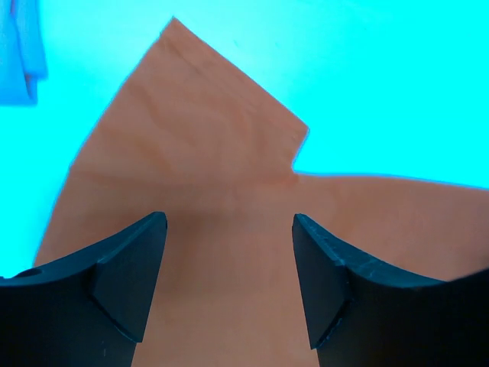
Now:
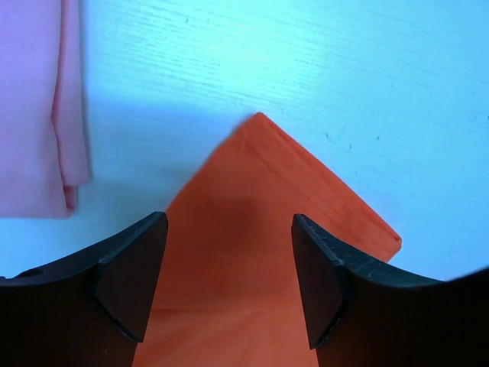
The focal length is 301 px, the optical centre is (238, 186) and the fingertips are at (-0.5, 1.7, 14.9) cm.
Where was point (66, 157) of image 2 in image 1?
[24, 41]
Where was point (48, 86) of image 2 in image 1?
out of view
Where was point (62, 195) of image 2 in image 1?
[23, 83]
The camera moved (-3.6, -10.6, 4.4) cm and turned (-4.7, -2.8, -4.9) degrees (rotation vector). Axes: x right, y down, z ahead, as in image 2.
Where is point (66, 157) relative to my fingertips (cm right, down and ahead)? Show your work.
Same point in image 1: (24, 41)
Lens distortion: small
Without the rotation = (24, 41) rotated by (4.7, 2.8, 4.9) degrees = (50, -3)
Parallax in y = -3 - 157 = -160 px
Pixels from centre = -3 - 186 = -189 px
Depth = (focal length * move down - pixels from centre * move ahead) / parallax = (301 * (-10.6) - (-189) * 4.4) / (-160) = (-3190.6 - (-831.6)) / (-160) = -2359 / (-160) = 14.7 cm
Right of the camera = (x - centre x) * depth / focal length = (66 - 238) * 14.7 / 301 = -8.4 cm
Down from the camera = (y - centre y) * depth / focal length = (157 - 186) * 14.7 / 301 = -1.4 cm
Offset = (right, down, depth) - fingertips = (-8.4, -1.4, 14.7) - (-0.5, 1.7, 14.9) = (-7.9, -3.1, -0.2) cm
If I closed now, would that point be between the fingertips? no
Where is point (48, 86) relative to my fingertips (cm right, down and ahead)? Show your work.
Same point in image 1: out of view, so can't triangulate
Depth ~ 13.8 cm
Right of the camera = (x - centre x) * depth / focal length = (48 - 238) * 13.8 / 301 = -8.7 cm
Down from the camera = (y - centre y) * depth / focal length = (86 - 186) * 13.8 / 301 = -4.6 cm
Offset = (right, down, depth) - fingertips = (-8.7, -4.6, 13.8) - (-0.5, 1.7, 14.9) = (-8.2, -6.3, -1.1) cm
If I closed now, would that point be between the fingertips? no
